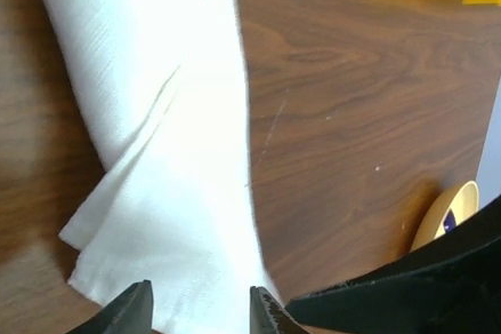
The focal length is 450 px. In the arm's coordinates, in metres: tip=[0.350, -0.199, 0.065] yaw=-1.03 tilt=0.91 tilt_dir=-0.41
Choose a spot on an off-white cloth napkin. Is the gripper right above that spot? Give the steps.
Off-white cloth napkin: at (144, 10)
Spot straight below the gripper: (143, 264)
Gap right in the picture ≈ 0.000 m
Gap up in the picture ≈ 0.087 m
Picture right, in the arm's axes = (cos(yaw), sin(yaw)) = (cos(-1.03), sin(-1.03)) = (0.515, -0.857)
Picture up, in the arm's axes = (-sin(yaw), cos(yaw)) = (0.857, 0.515)
Move = gap right × picture right + gap up × picture up = 0.000 × (0.515, -0.857) + 0.087 × (0.857, 0.515) = (0.075, 0.045) m
Goal = tip + move = (0.350, -0.199) + (0.075, 0.045) = (0.425, -0.154) m
Distance to move = √(0.075² + 0.045²) = 0.087 m
Lined up (within 0.02 m)? 0.087 ≥ 0.02, so no
